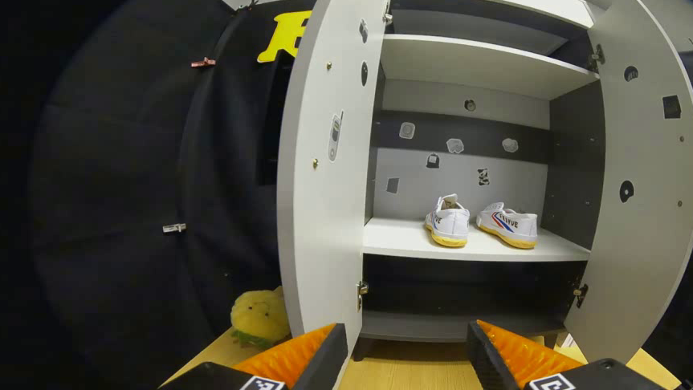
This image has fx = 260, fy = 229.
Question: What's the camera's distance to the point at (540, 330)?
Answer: 334 mm.

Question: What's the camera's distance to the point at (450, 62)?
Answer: 484 mm.

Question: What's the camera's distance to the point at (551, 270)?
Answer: 458 mm.

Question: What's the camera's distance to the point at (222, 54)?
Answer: 821 mm.

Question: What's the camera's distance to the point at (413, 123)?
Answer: 647 mm.

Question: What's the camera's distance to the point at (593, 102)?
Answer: 331 mm.

